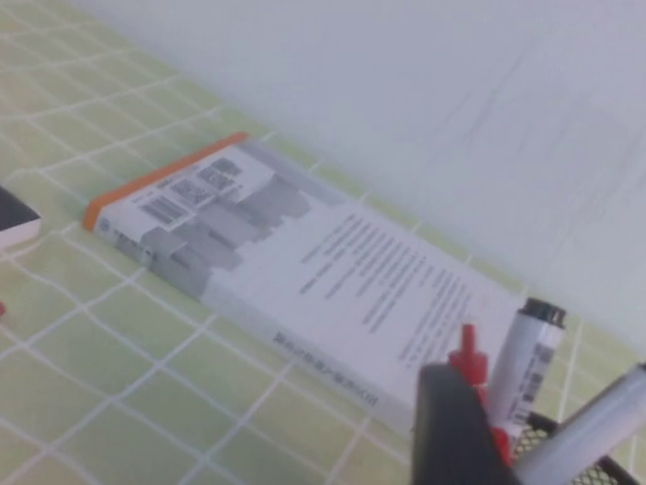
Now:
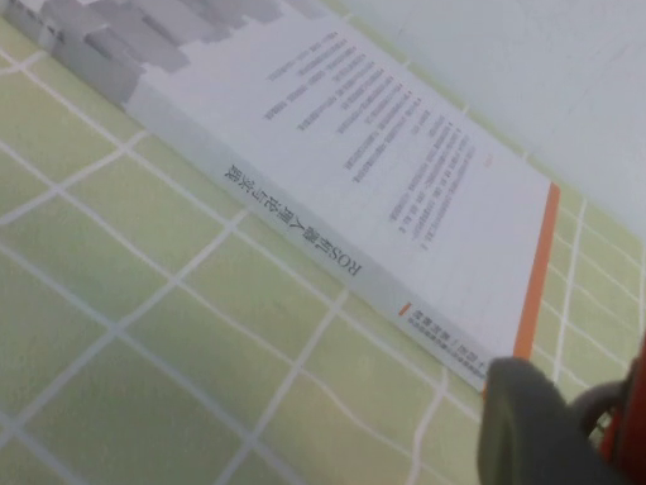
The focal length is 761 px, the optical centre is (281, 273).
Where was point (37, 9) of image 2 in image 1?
[138, 240]
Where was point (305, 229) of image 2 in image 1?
[334, 374]
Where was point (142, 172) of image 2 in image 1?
[215, 345]
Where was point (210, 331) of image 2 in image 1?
[268, 455]
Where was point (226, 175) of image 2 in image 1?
[274, 339]
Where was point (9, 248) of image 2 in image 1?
[133, 410]
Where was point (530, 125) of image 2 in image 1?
[528, 262]
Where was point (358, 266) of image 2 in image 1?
[375, 398]
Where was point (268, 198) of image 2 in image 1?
[305, 353]
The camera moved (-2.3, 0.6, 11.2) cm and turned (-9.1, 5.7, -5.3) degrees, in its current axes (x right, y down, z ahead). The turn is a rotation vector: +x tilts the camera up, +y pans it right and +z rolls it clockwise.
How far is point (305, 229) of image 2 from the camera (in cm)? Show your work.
Same point in image 1: (334, 374)
Lens distortion: small
With the camera's turn undone = (334, 374) rotated by (9.1, -5.7, 5.3) degrees = (254, 253)
Parallax in x = 254 - 305 = -51 px
Pixels from centre = 254 - 281 = -27 px
Depth = (focal length * move right - pixels from centre * move ahead) / parallax = (761 * (-2.3) - (-27) * 11.2) / (-51) = (-1750.3 - (-302.4)) / (-51) = -1447.9 / (-51) = 28.4 cm
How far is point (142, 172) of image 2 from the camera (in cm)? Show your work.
Same point in image 1: (215, 345)
Lens distortion: small
With the camera's turn undone = (215, 345) rotated by (9.1, -5.7, 5.3) degrees = (137, 214)
Parallax in y = 214 - 172 = 42 px
Pixels from centre = 214 - 273 = -59 px
Depth = (focal length * move down - pixels from centre * move ahead) / parallax = (761 * 0.6 - (-59) * 11.2) / 42 = (456.6 - (-660.8)) / 42 = 1117.4 / 42 = 26.6 cm
